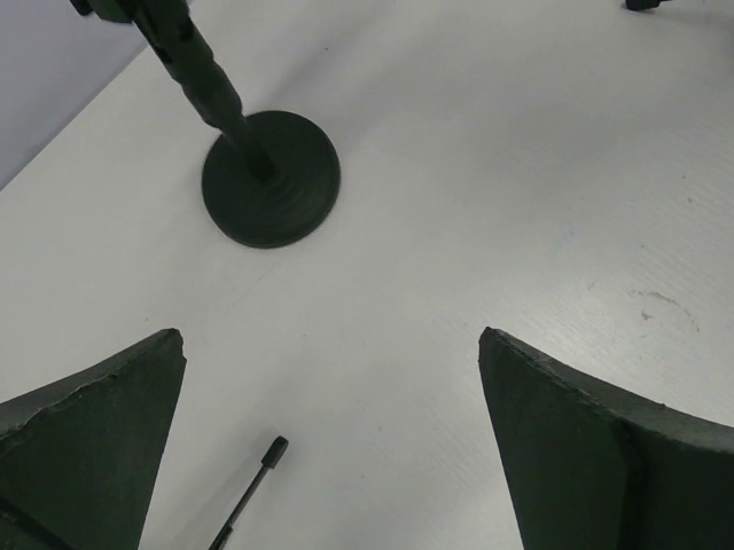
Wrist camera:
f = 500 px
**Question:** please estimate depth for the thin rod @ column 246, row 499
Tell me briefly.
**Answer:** Estimated at 32.2 cm.

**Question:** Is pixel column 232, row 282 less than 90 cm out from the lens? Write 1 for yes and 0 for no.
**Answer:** 1

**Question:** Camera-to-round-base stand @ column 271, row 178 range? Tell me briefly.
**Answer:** The depth is 38.1 cm.

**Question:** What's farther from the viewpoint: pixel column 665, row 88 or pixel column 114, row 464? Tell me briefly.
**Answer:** Pixel column 665, row 88, by depth.

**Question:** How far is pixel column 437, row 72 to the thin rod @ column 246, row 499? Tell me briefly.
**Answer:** It's about 34.7 cm.

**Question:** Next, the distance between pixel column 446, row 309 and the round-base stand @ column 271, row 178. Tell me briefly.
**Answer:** Best guess: 16.6 cm.

